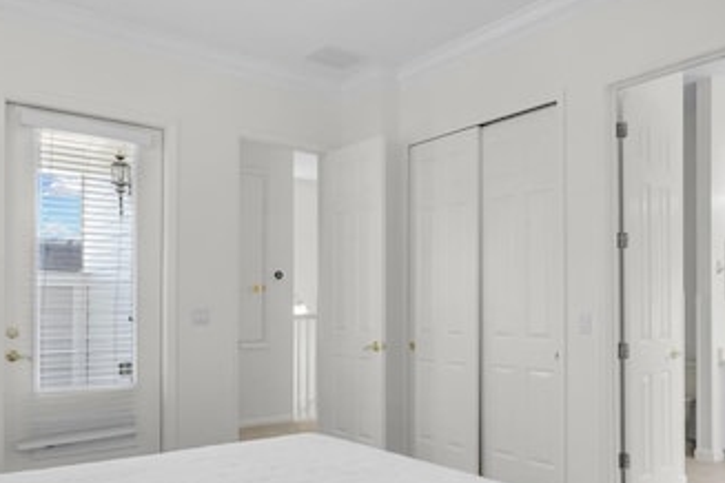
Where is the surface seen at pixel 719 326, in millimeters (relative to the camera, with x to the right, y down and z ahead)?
(2657, 625, 4609)

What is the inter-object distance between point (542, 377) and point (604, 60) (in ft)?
5.73

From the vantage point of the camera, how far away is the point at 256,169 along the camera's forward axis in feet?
21.4

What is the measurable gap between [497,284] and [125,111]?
2426 mm

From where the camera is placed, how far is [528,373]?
3763mm

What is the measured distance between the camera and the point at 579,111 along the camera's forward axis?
356 centimetres

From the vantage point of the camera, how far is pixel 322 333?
197 inches

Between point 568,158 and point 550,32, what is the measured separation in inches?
28.9

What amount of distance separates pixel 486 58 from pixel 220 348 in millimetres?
2491

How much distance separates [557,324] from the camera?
3.57 m

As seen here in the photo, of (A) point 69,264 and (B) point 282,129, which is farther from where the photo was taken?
(B) point 282,129

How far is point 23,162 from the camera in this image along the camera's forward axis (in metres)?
4.05

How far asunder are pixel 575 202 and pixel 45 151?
2.94 meters

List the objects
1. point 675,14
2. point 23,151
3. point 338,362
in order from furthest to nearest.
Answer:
point 338,362
point 23,151
point 675,14

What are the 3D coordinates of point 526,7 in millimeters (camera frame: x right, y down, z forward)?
(931, -1290, 3789)

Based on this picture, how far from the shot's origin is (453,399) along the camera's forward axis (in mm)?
4223

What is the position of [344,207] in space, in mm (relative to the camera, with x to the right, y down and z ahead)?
(-97, -227, 4856)

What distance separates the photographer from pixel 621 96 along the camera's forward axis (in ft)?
11.6

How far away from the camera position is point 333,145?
5.17 metres

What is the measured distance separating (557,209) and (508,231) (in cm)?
42

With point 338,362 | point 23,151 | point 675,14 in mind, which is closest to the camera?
point 675,14

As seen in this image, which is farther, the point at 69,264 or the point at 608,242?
the point at 69,264

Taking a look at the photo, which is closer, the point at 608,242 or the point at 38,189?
the point at 608,242
